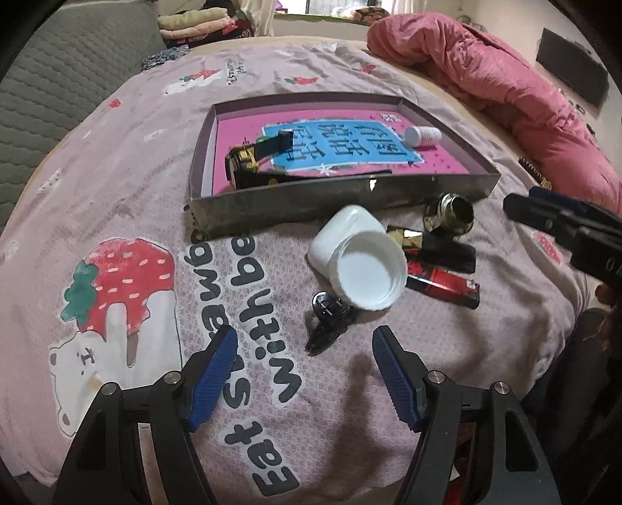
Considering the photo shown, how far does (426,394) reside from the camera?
69 mm

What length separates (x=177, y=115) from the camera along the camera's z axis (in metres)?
0.292

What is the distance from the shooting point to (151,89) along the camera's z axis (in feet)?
1.236

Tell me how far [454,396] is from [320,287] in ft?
0.361

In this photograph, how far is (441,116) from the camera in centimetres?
35.4

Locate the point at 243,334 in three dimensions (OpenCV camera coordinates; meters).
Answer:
(-0.037, 0.040, 0.134)

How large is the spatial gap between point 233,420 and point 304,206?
146mm

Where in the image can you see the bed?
(128,163)

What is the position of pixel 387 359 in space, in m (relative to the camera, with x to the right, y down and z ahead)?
(0.034, 0.039, 0.093)

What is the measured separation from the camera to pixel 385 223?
0.610ft

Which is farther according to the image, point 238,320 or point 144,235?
point 144,235

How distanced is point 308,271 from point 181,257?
0.297 feet

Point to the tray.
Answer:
(341,197)

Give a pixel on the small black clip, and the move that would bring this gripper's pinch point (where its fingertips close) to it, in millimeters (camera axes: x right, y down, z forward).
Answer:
(327,319), offset (12, -5, 5)

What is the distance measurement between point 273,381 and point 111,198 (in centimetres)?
24.4

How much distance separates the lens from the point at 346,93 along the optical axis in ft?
0.958

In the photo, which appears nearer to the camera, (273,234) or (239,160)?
(239,160)

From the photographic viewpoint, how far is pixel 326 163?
0.215m

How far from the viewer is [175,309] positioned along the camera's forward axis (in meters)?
0.133

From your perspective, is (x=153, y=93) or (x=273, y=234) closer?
(x=273, y=234)
